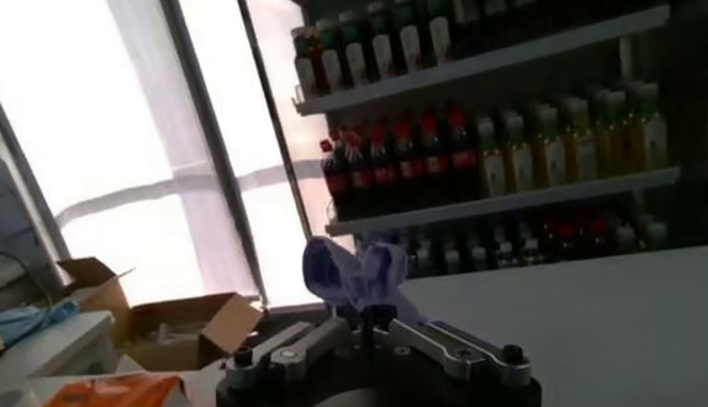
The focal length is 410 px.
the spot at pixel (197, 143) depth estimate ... 196.4 centimetres
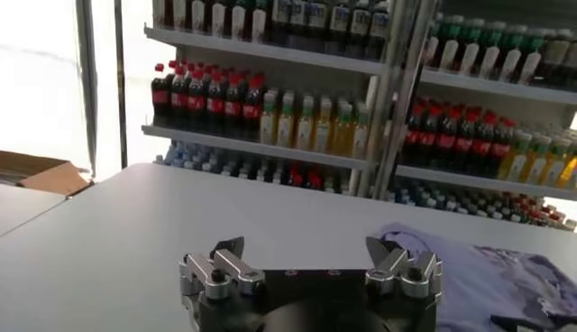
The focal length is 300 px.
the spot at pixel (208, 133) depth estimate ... 117.2 centimetres
